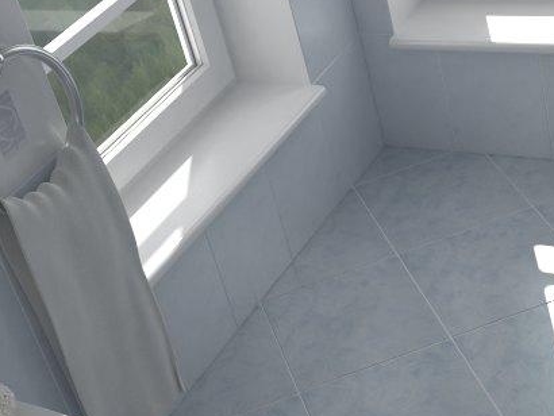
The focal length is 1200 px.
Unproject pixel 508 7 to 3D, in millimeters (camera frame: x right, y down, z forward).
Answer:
(556, -483, 2908)

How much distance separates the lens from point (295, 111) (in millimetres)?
2741

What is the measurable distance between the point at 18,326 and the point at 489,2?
4.88 ft

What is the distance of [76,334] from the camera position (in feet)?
6.97

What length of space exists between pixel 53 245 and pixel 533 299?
104 centimetres

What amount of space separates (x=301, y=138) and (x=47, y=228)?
93 centimetres

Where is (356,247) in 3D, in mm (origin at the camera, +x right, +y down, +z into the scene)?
(184, 93, 2826)

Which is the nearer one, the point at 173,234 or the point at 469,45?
the point at 173,234

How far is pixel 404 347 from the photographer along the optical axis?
8.18 ft

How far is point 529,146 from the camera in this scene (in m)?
2.94

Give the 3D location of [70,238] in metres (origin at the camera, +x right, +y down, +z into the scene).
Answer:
(-0.36, 0.05, 2.08)

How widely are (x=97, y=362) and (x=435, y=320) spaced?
2.46 ft

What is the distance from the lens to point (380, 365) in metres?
2.47

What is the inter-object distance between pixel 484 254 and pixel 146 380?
2.77ft

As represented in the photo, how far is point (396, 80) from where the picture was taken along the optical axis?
9.93ft

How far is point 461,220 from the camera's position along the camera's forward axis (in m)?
2.81

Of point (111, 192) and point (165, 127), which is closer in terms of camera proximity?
point (111, 192)

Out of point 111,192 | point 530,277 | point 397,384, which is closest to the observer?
point 111,192

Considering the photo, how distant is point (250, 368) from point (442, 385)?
42cm

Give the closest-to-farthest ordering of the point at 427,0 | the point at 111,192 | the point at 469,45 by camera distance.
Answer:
the point at 111,192 < the point at 469,45 < the point at 427,0

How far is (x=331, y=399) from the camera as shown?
2418 millimetres

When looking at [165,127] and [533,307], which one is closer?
[533,307]

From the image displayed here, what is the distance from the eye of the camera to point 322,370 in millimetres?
2497
